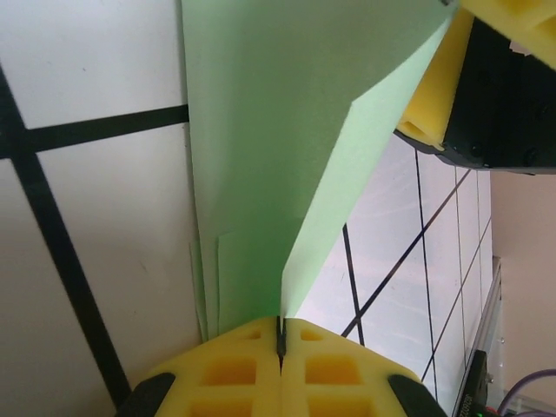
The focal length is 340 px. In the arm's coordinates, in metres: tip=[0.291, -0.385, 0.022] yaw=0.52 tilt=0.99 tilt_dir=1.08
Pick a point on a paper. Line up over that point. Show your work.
Paper: pixel (282, 73)
Spot straight below the gripper: (249, 326)
Offset right in the picture ~ -0.018 m, after correcting for the viewing angle (in raw pixels, the point is right of the landing spot)
Offset up in the picture ~ 0.062 m
Picture right, in the arm's axes = (cos(yaw), sin(yaw)) = (cos(0.52), sin(0.52)) = (0.868, 0.497)
Picture up, in the arm's axes = (-sin(yaw), cos(yaw)) = (-0.497, 0.868)
Move = offset right * picture right + offset up * picture up = -0.018 * (0.868, 0.497) + 0.062 * (-0.497, 0.868) = (-0.046, 0.045) m
Goal = tip + move = (0.291, -0.385) + (-0.046, 0.045) = (0.245, -0.340) m
Distance to move = sqrt((-0.046)**2 + 0.045**2) = 0.064 m
Lined up before the move (within 0.02 m)? 0.064 >= 0.02, so no
